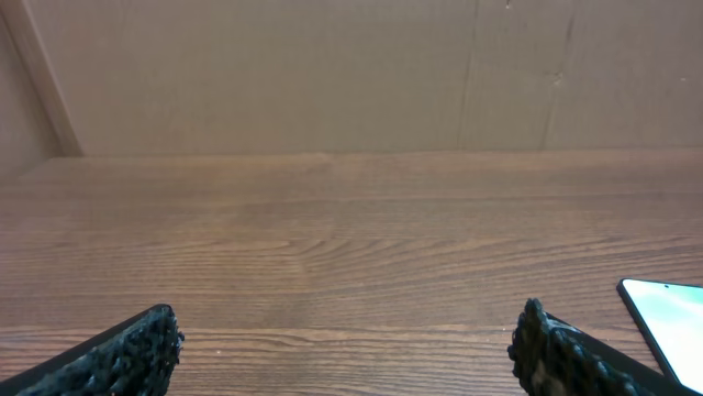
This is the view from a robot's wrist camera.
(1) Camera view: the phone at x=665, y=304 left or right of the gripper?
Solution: Pretty sure it's right.
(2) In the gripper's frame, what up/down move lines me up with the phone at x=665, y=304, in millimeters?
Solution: It's 140 millimeters down in the gripper's frame.
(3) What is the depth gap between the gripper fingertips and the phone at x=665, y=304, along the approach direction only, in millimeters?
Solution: That'd be 160 millimeters.
